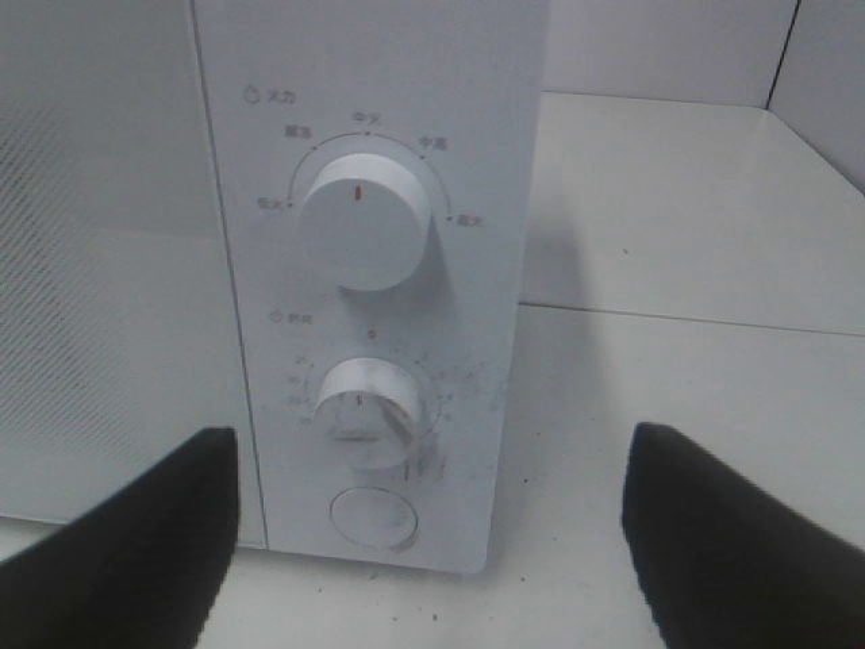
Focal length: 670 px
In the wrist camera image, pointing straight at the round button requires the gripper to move down.
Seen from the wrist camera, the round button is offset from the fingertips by 2.1 cm left.
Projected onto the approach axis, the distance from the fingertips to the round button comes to 12.4 cm.
